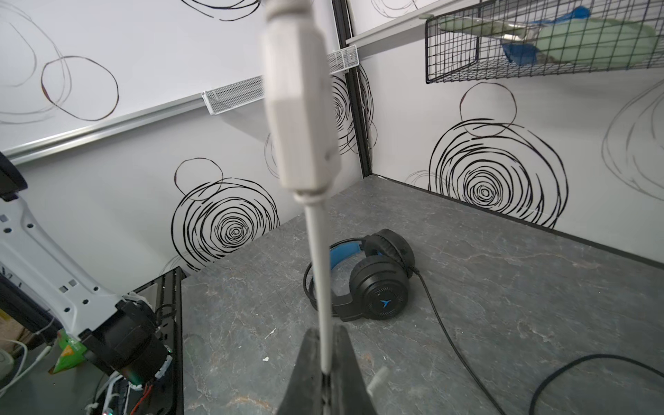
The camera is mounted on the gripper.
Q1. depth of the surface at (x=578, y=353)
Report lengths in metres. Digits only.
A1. 0.300

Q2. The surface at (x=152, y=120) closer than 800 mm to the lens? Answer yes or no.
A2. Yes.

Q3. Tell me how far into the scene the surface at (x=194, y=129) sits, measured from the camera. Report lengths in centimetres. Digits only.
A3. 62.6

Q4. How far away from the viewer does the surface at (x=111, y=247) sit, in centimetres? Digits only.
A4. 60.7

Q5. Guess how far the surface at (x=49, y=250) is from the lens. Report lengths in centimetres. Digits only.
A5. 31.2

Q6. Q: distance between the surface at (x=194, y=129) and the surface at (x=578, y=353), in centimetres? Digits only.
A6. 84.2

